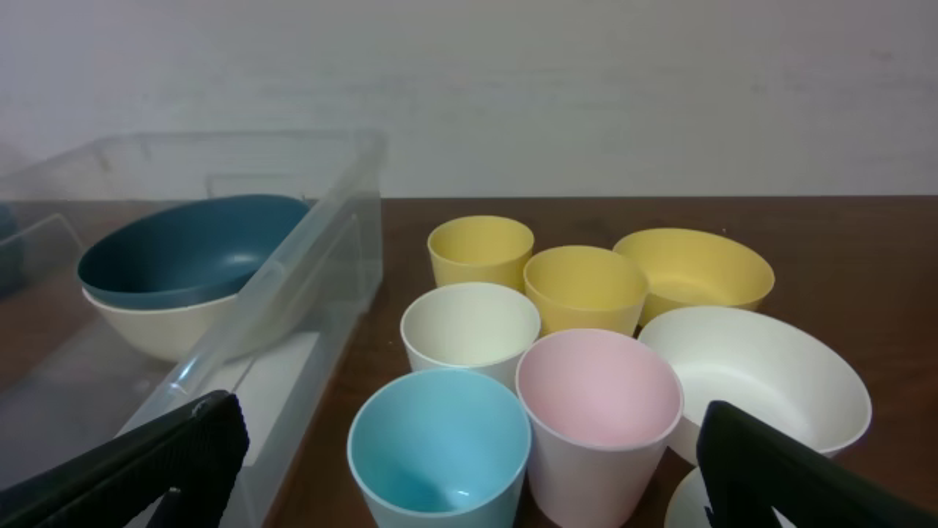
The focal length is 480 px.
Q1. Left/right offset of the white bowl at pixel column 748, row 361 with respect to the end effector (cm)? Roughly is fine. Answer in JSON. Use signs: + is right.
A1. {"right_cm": 19}

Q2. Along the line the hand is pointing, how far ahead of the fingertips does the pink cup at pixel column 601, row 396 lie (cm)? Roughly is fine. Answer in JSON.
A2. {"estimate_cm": 14}

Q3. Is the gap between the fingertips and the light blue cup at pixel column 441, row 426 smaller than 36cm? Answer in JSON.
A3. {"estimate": true}

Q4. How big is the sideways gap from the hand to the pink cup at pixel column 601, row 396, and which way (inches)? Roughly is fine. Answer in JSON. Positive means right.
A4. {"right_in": 3}

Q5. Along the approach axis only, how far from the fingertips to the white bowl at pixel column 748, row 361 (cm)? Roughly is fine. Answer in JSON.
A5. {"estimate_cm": 19}

